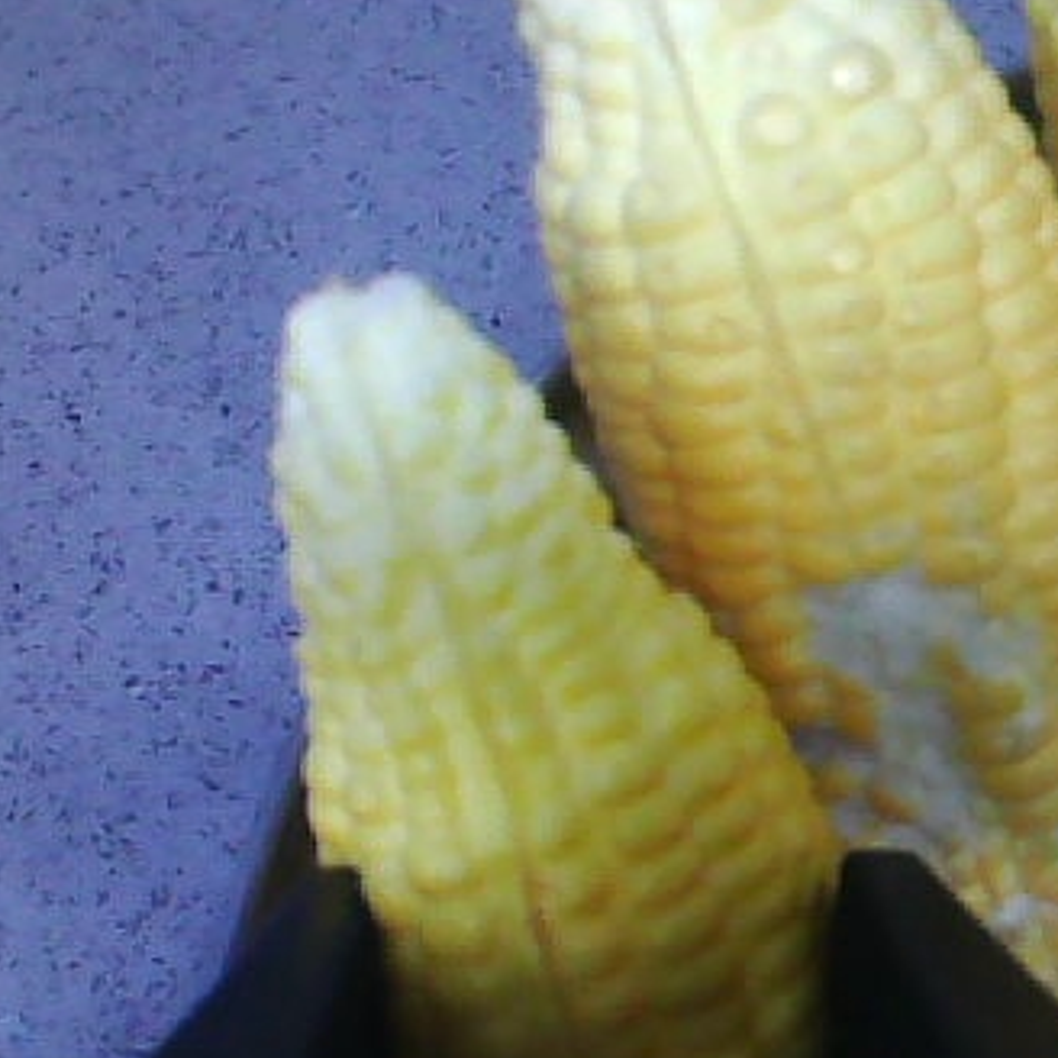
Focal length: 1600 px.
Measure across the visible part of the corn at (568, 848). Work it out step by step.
Physical size ~ 3.5 cm
Edges: (362, 870), (824, 822)
Apparent size = sqrt((824 - 362)**2 + (870 - 822)**2) = 464 px
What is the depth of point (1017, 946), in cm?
13.9
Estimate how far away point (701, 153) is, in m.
0.12
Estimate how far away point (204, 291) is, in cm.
32.1
